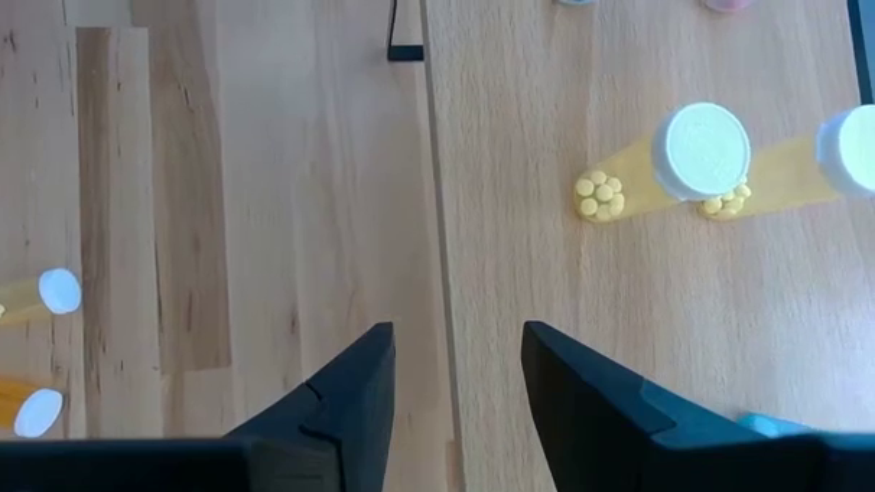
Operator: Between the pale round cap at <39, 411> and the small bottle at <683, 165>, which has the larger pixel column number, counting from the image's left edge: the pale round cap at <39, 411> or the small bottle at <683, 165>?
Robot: The small bottle.
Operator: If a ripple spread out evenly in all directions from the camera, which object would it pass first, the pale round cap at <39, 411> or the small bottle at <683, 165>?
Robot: The small bottle.
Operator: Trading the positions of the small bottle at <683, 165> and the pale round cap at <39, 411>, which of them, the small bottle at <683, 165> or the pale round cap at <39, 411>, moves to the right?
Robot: The pale round cap.
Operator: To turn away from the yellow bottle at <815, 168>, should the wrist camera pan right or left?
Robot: Left.
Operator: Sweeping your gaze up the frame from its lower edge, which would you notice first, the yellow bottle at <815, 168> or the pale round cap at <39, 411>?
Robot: The pale round cap.
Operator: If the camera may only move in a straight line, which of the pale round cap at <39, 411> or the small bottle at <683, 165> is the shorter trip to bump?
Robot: The small bottle.
